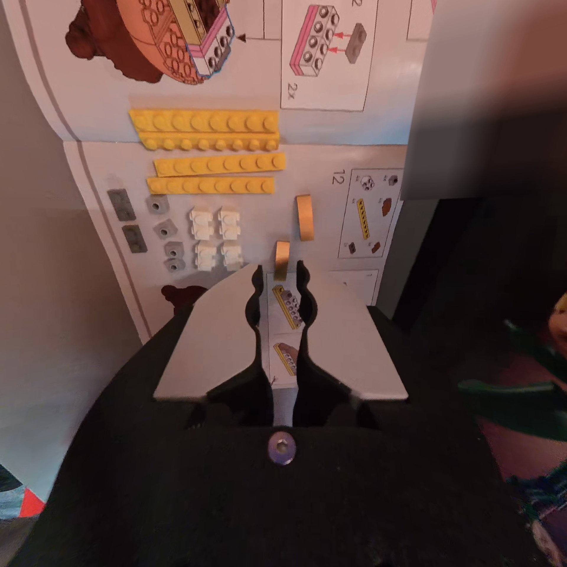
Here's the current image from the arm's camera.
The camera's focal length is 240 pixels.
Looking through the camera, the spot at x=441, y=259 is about fourteen centimetres away.
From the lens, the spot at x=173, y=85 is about ten centimetres away.
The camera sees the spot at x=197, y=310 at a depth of nine centimetres.
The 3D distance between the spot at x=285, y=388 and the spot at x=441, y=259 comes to seventeen centimetres.
